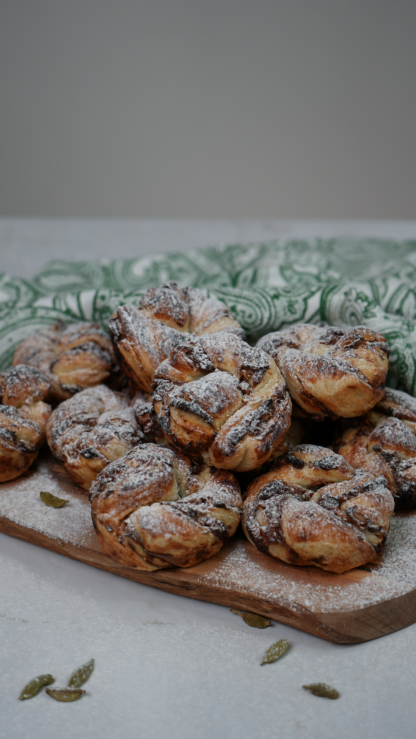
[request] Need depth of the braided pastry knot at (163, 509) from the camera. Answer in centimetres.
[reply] Roughly 45.8cm from the viewpoint.
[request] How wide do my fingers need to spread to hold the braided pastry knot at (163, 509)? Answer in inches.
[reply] 3.2in or so.
